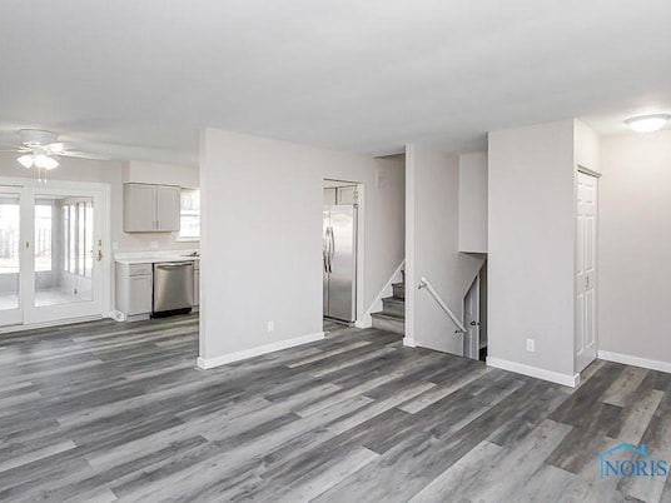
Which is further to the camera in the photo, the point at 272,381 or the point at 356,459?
the point at 272,381

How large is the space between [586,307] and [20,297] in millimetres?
7122

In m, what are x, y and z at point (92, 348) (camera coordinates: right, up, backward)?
(-2.88, -1.15, -5.25)

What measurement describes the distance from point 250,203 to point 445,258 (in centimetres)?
265

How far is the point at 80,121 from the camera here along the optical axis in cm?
428

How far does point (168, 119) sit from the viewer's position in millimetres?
4147

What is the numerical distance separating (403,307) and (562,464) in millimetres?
3534

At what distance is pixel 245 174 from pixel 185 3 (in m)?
2.80

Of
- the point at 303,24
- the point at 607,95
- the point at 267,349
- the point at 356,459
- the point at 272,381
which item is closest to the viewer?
the point at 303,24

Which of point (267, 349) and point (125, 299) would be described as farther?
point (125, 299)

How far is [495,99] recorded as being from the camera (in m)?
3.47

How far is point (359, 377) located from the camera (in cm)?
430

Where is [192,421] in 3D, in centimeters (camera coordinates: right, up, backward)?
(-107, -126, -331)

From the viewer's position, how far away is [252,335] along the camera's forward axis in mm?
4914

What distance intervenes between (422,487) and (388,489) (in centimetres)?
19

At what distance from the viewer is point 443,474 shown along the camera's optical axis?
2.62m

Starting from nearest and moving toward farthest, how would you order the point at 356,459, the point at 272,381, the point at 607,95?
the point at 356,459
the point at 607,95
the point at 272,381

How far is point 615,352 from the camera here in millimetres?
4795

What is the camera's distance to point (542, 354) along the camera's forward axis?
430 cm

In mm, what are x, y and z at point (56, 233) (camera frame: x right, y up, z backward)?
(-4100, 267, -6532)

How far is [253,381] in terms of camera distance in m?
4.16

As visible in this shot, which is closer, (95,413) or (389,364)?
(95,413)

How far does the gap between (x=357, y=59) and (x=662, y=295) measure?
3963 mm
